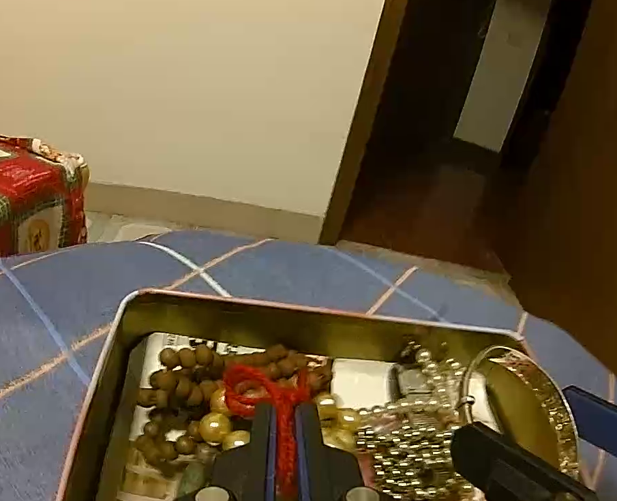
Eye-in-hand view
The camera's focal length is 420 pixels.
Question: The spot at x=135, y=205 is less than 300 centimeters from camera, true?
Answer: Yes.

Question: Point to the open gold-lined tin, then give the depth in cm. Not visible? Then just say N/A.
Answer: x=207, y=311, 17.9 centimeters

